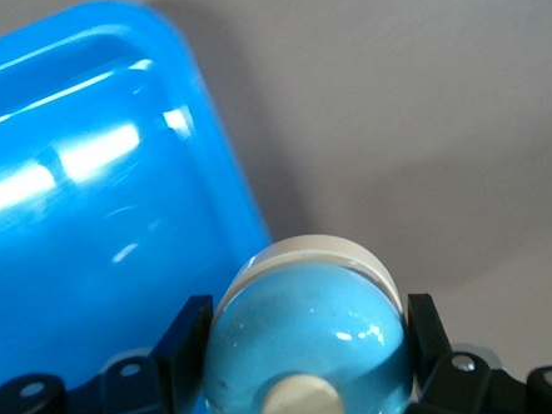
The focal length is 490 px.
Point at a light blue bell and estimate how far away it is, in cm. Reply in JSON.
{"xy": [308, 338], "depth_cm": 11.8}
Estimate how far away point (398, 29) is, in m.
0.228
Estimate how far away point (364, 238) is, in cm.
23.9
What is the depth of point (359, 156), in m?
0.235
